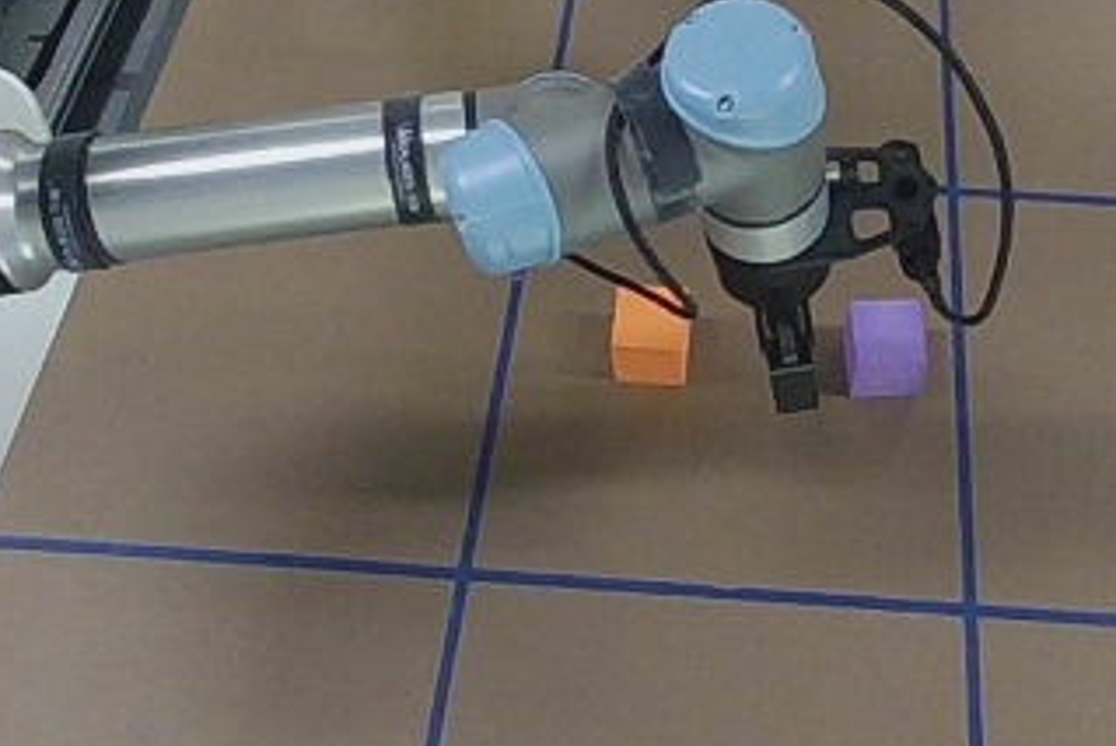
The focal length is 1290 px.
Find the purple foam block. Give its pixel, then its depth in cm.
(886, 337), 107.3 cm
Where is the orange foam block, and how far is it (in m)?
(648, 341), 1.070 m
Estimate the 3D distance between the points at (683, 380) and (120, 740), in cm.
50.4
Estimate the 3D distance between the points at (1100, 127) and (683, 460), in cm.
54.1
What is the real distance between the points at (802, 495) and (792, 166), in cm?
48.0
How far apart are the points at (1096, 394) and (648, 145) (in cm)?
63.4
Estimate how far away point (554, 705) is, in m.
0.961
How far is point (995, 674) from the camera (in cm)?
97.7
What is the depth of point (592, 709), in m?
0.959
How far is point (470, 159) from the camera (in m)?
0.628
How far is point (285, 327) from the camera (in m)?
1.151
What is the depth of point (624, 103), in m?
0.635
